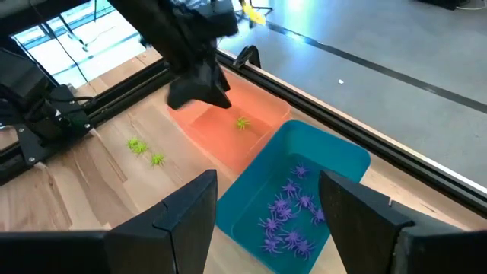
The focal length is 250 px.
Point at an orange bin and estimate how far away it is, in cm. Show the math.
Pixel: (207, 122)
Opposite edges: (200, 145), (252, 84)
Apparent size = √((252 − 200)² + (145 − 84)²) = 80 px
Physical size ≈ 14.6 cm
Depth = focal length × physical size / apparent size = 250 × 14.6 / 80 = 45.6 cm
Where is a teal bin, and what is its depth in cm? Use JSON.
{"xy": [300, 145], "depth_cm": 38.6}
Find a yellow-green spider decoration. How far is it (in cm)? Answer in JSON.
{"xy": [242, 122], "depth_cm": 45.9}
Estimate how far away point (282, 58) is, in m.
2.020
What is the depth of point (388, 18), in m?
2.182
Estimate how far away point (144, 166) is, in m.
0.432
